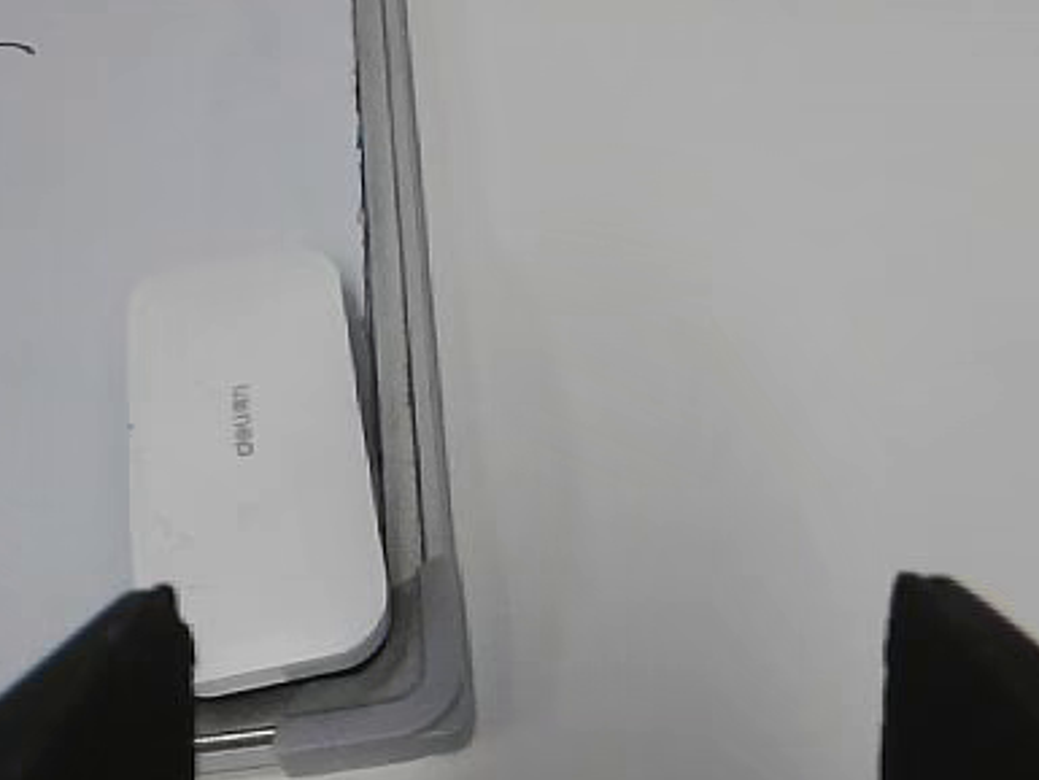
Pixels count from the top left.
Report the depth value at the white eraser near (x=255, y=511). Use cm. Tell me briefly.

31.0 centimeters.

From this photo, how wide is the white eraser near (x=255, y=511) in cm? Tell me briefly.

Looks like 5.6 centimeters.

